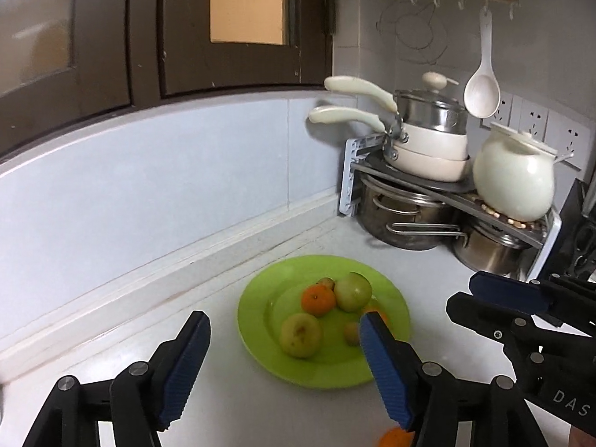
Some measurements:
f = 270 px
Prompt: What gripper opening do I need for the green fruit near (x=301, y=331) (millimetres)? No need to be exact. Spell it out.
Response: Forty-five millimetres

Prompt: farther from camera: the green fruit near (x=301, y=331) or the small orange fruit near (x=318, y=299)?
Response: The small orange fruit

